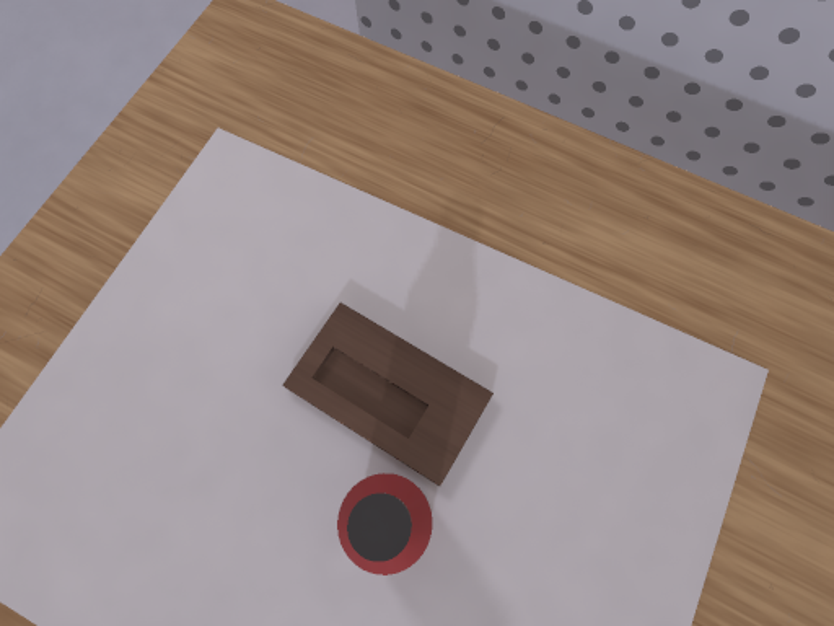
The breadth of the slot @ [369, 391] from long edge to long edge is 2.8cm.
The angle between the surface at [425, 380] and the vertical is 90°.
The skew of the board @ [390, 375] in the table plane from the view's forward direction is 57°.
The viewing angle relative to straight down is 18°.
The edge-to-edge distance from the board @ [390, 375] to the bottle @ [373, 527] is 0.8cm.
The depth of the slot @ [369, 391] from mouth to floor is 0.8cm.
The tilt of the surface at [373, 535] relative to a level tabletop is 0°.
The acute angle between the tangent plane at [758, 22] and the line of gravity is 0°.
